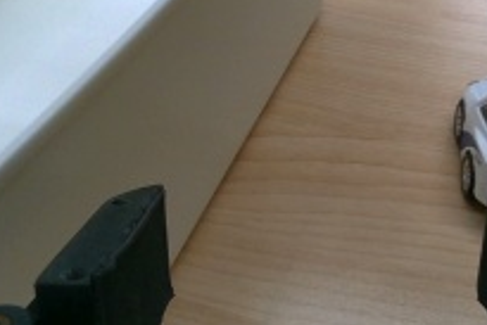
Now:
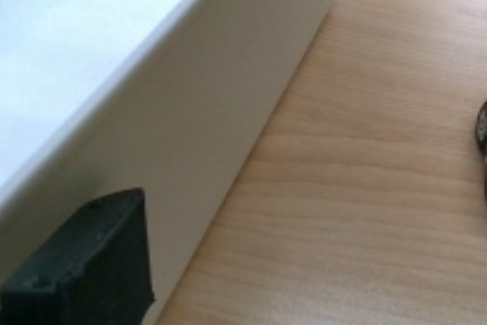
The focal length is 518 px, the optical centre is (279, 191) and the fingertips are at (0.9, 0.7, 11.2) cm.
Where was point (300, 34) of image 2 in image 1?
[286, 40]
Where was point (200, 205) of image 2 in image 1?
[186, 200]
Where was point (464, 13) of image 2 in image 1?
[447, 17]
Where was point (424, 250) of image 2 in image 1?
[401, 239]
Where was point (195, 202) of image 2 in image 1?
[181, 198]
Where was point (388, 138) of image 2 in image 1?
[370, 137]
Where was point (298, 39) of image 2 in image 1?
[283, 45]
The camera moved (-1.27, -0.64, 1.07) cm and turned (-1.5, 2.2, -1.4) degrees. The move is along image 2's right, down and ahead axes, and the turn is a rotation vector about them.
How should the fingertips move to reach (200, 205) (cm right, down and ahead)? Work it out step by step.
In image 1: (186, 200)
Lens distortion: small
With the camera's turn undone = (186, 200) rotated by (1.5, -2.2, 1.4) degrees = (165, 184)
Shift in x = 165 - 200 = -35 px
Pixels from centre = 165 - 279 = -114 px
Depth = (focal length * move right - pixels from centre * move ahead) / shift = (518 * (-1.27) - (-114) * 1.07) / (-35) = (-657.86 - (-121.98)) / (-35) = -535.88 / (-35) = 15.3 cm
Right of the camera = (x - centre x) * depth / focal length = (200 - 279) * 15.3 / 518 = -2.3 cm
Down from the camera = (y - centre y) * depth / focal length = (205 - 191) * 15.3 / 518 = 0.4 cm
From the fingertips = (right, down, depth) - fingertips = (-2.3, 0.4, 15.3) - (0.9, 0.7, 11.2) = (-3.2, -0.3, 4.1) cm
Between the fingers? no
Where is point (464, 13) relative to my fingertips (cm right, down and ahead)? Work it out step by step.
In image 1: (447, 17)
Lens distortion: small
With the camera's turn undone = (447, 17) rotated by (1.5, -2.2, 1.4) degrees = (431, 8)
Shift in x = 431 - 464 = -33 px
Pixels from centre = 431 - 279 = 152 px
Depth = (focal length * move right - pixels from centre * move ahead) / shift = (518 * (-1.27) - 152 * 1.07) / (-33) = (-657.86 - 162.64) / (-33) = -820.5 / (-33) = 24.9 cm
Right of the camera = (x - centre x) * depth / focal length = (464 - 279) * 24.9 / 518 = 8.9 cm
Down from the camera = (y - centre y) * depth / focal length = (13 - 191) * 24.9 / 518 = -8.6 cm
From the fingertips = (right, down, depth) - fingertips = (8.9, -8.6, 24.9) - (0.9, 0.7, 11.2) = (8.0, -9.3, 13.7) cm
Between the fingers? no
